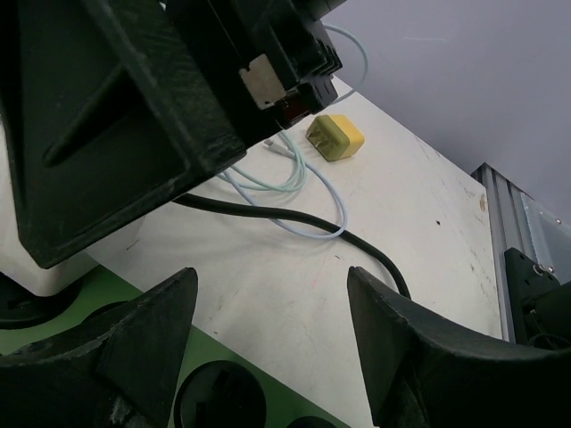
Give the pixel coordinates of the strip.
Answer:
[206, 371]

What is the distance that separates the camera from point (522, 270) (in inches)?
14.21

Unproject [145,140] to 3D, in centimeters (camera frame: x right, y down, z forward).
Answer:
(-3.0, -1.6, 7.2)

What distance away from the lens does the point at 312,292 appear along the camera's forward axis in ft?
0.754

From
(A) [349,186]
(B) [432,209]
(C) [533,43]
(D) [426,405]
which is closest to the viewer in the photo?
(D) [426,405]

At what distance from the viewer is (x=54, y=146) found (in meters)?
0.079

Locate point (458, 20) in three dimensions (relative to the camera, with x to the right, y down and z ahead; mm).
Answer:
(217, -255, 447)

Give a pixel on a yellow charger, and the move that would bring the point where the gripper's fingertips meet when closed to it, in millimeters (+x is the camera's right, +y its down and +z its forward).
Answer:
(335,135), offset (49, -100, 178)

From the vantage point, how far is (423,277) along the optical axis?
0.972 ft

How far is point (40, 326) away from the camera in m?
0.127

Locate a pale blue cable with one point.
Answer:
(294,177)

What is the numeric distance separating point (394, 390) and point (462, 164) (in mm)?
537

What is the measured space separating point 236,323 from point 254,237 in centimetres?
6.3

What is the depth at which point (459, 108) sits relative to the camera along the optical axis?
1.650 ft

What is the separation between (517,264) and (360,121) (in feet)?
0.779

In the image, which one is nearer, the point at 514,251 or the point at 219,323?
the point at 219,323

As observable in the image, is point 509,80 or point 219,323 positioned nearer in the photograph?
point 219,323

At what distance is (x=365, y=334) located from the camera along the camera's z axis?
120mm

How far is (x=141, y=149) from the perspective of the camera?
0.074 metres

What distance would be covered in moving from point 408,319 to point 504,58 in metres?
0.499
